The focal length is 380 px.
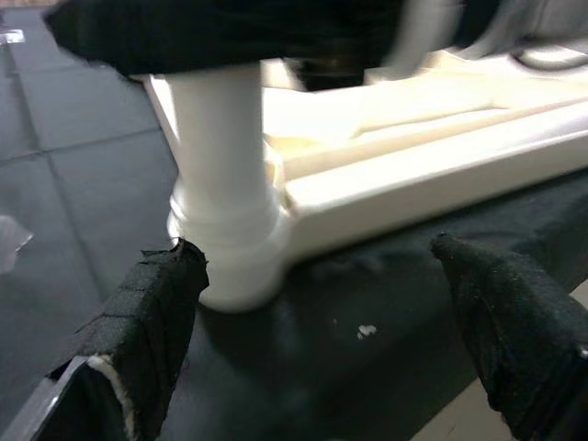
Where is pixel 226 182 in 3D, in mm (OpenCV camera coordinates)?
(-27, -16, 147)

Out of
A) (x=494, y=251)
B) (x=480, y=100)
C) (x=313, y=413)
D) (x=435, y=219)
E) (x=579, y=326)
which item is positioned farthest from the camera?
(x=480, y=100)

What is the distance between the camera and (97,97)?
1.185 ft

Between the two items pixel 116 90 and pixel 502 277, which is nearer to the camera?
pixel 502 277

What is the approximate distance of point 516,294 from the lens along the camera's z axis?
72mm

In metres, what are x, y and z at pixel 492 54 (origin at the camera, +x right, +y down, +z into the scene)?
(0.081, -0.068, 0.149)

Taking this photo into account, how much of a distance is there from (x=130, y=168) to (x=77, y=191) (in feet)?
0.13

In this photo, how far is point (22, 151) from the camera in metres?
0.28

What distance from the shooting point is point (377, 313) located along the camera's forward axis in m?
0.18

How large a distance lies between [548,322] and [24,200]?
278 millimetres

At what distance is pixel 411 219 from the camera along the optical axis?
0.23 m

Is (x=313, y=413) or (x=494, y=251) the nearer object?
(x=494, y=251)

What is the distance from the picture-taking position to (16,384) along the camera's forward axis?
14.9 cm

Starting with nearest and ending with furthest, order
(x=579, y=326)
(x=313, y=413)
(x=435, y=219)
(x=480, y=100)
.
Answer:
(x=579, y=326) → (x=313, y=413) → (x=435, y=219) → (x=480, y=100)

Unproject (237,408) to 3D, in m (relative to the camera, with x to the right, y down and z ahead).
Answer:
(-0.022, 0.073, 0.145)

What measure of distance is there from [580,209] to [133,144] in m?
0.33

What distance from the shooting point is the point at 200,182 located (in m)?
0.15

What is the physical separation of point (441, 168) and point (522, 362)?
16.1cm

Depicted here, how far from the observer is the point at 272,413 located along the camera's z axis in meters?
0.15

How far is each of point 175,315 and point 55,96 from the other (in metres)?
0.37

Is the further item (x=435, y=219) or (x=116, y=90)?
(x=116, y=90)

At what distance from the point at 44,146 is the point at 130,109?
82 mm

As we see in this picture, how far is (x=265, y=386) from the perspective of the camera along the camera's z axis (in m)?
0.15
